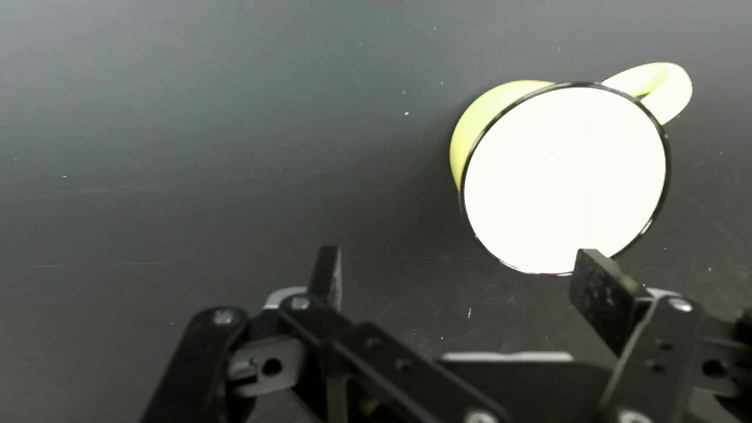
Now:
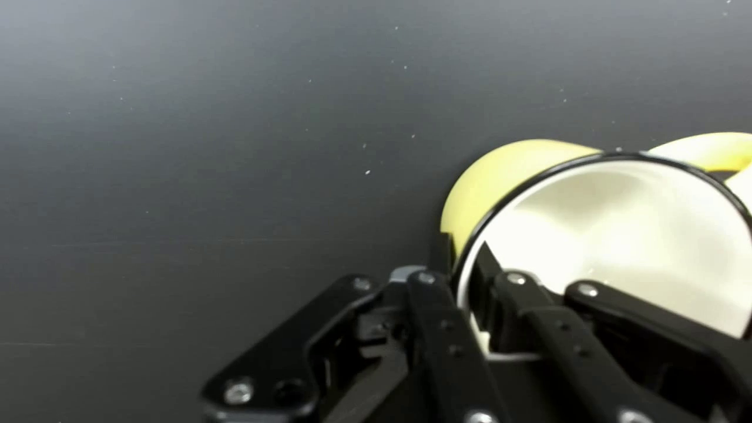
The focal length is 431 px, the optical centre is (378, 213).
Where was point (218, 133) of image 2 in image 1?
[290, 87]
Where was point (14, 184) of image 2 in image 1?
[132, 135]
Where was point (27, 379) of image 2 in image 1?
[146, 288]
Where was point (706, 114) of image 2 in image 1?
[668, 52]
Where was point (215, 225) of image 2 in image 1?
[289, 160]
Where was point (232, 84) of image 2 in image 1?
[300, 47]
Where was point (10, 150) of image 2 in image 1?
[128, 108]
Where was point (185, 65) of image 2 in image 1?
[262, 34]
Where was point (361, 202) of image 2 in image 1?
[401, 136]
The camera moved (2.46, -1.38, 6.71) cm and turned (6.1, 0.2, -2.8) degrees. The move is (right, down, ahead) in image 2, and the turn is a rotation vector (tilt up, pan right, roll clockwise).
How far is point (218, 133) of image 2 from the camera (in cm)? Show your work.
In image 1: (290, 87)
Lens distortion: small
With the camera's turn undone = (290, 87) rotated by (-6.1, -0.2, 2.8) degrees = (296, 131)
Parallax in x = 296 - 218 = 78 px
Pixels from centre = 296 - 378 = -82 px
Depth = (focal length * move right - pixels from centre * move ahead) / parallax = (431 * 2.46 - (-82) * 6.71) / 78 = (1060.26 - (-550.22)) / 78 = 1610.48 / 78 = 20.6 cm
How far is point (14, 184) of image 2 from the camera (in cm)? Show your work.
In image 1: (132, 135)
Lens distortion: small
With the camera's turn undone = (132, 135) rotated by (-6.1, -0.2, 2.8) degrees = (137, 170)
Parallax in x = 137 - 14 = 123 px
Pixels from centre = 137 - 378 = -241 px
Depth = (focal length * move right - pixels from centre * move ahead) / parallax = (431 * 2.46 - (-241) * 6.71) / 123 = (1060.26 - (-1617.11)) / 123 = 2677.37 / 123 = 21.8 cm
